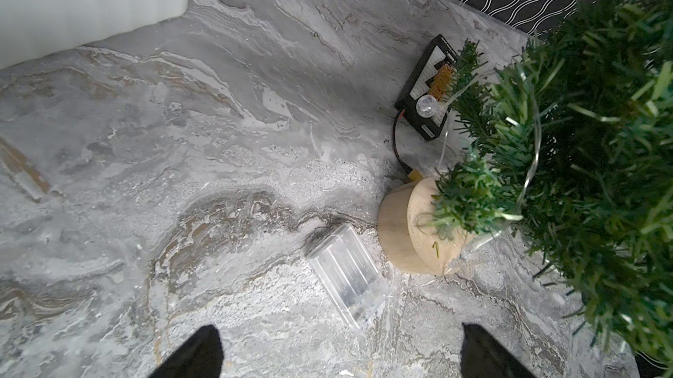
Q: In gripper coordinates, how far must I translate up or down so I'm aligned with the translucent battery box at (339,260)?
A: down: 0.10 m
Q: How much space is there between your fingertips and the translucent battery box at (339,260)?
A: 0.18 m
